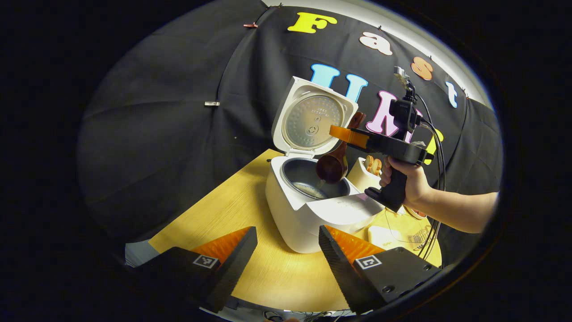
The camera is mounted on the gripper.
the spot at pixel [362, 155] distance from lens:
0.76 meters.
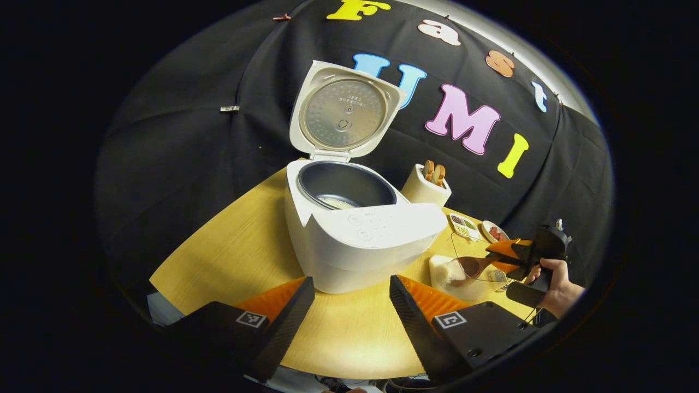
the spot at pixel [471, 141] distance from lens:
0.64 meters.
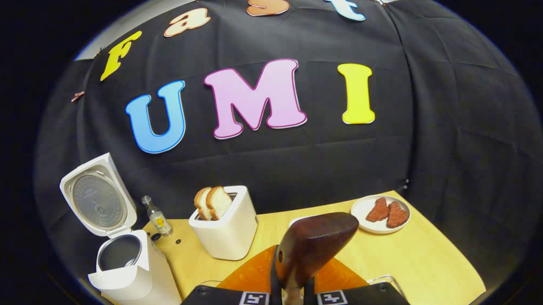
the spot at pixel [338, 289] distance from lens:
0.05 meters.
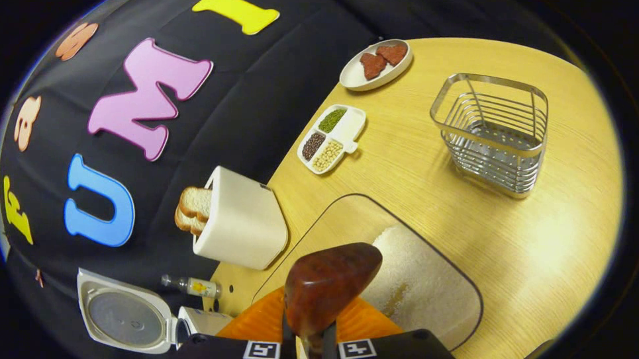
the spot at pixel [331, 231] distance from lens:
0.32 meters.
